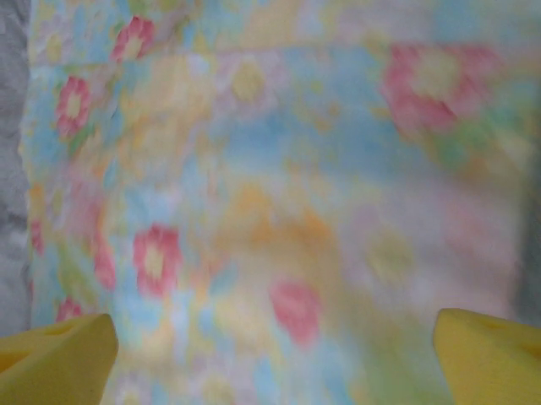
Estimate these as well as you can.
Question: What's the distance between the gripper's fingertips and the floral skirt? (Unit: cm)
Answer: Approx. 10.3 cm.

